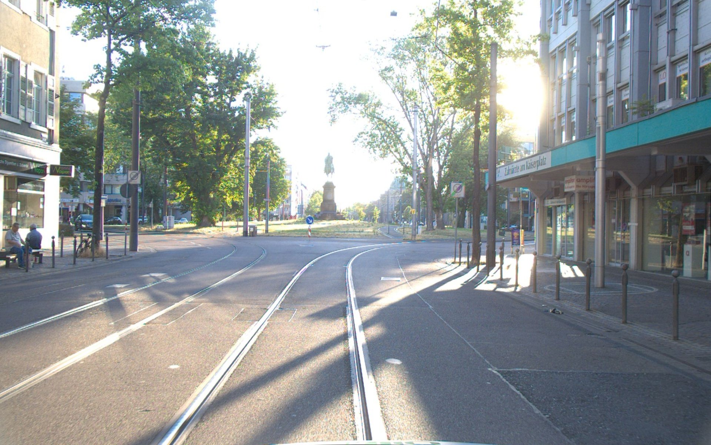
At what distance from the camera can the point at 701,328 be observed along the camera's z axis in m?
9.09

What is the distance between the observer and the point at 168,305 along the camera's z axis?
420 inches

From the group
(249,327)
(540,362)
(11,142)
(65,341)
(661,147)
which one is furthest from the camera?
(11,142)

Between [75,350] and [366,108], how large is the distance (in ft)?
221

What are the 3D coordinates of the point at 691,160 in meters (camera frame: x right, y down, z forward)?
(9.50, -1.61, 17.21)

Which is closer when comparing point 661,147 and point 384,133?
point 661,147

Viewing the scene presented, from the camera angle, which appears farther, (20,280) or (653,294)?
(20,280)

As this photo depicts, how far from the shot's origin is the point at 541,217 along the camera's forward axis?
94.2 ft

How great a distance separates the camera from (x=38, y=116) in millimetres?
27260

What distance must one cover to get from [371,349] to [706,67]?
15098 mm

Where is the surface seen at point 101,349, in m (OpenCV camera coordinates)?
(-3.04, 1.45, 6.99)

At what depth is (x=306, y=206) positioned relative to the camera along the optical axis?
4511 cm

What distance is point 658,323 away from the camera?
956 centimetres

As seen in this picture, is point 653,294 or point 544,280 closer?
point 653,294

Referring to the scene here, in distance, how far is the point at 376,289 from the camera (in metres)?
13.9

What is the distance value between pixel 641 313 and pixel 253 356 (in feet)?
23.8

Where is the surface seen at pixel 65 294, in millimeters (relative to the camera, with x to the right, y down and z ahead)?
(-6076, 1473, 12296)

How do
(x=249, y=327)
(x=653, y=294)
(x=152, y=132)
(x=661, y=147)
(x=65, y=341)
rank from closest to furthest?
1. (x=65, y=341)
2. (x=249, y=327)
3. (x=653, y=294)
4. (x=661, y=147)
5. (x=152, y=132)

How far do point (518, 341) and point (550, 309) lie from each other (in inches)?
145

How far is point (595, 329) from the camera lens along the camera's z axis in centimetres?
925

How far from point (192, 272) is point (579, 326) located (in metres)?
11.5

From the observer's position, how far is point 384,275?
694 inches

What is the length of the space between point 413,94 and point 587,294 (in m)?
60.9
